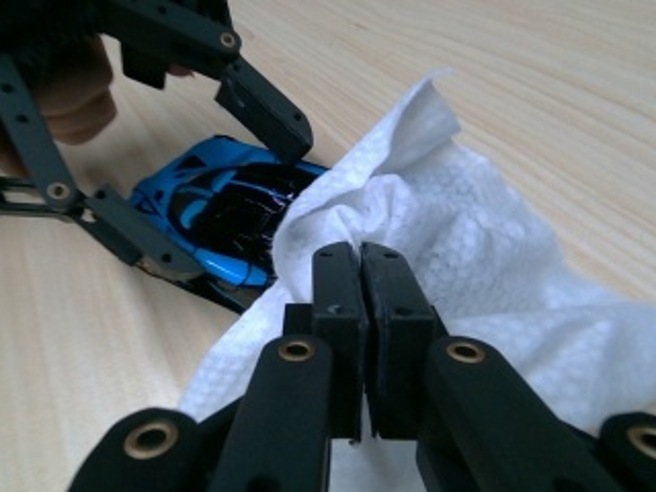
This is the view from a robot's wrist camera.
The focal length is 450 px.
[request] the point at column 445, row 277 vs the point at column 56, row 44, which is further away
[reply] The point at column 56, row 44.
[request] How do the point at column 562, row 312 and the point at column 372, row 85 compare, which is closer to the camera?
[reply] The point at column 562, row 312.
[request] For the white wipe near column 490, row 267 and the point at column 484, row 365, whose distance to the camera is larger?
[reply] The white wipe near column 490, row 267.
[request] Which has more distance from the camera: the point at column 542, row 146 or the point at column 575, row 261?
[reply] The point at column 542, row 146.
